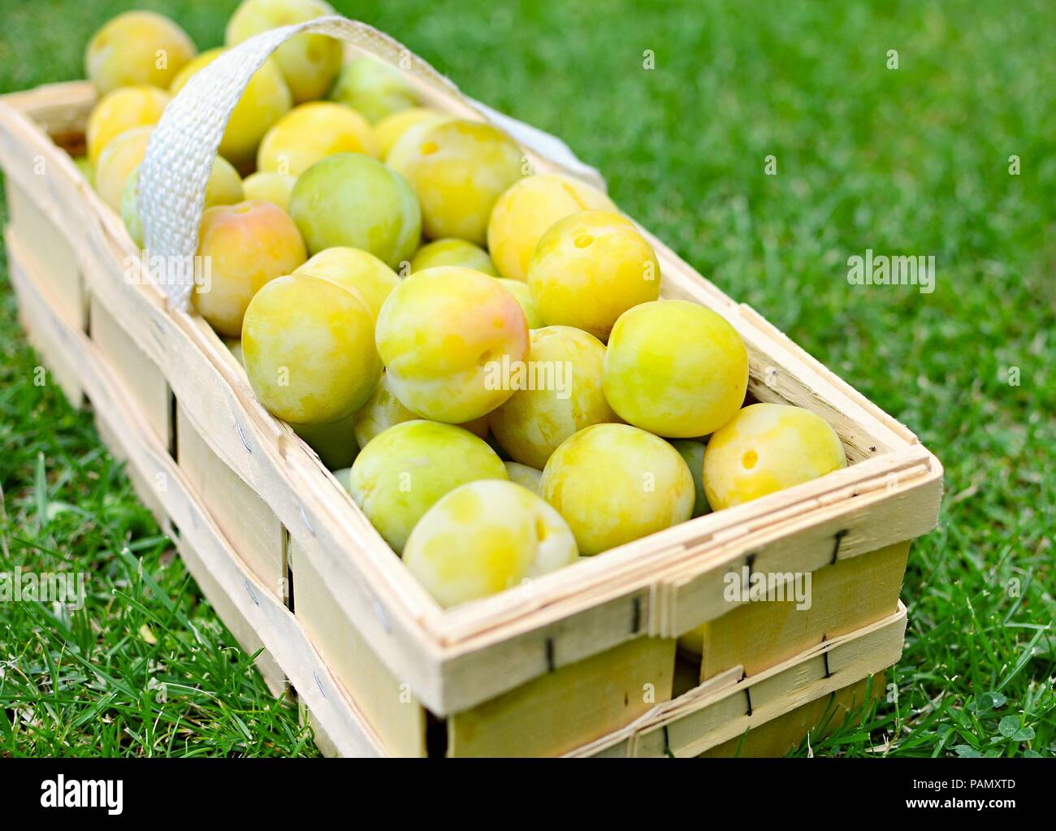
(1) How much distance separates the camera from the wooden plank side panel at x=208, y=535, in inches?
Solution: around 23.2 in
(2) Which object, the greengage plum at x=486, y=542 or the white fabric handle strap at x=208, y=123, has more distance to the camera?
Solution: the white fabric handle strap
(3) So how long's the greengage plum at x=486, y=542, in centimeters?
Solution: around 4.6 cm
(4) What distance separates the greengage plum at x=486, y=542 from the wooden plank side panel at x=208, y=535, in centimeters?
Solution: around 14.5 cm
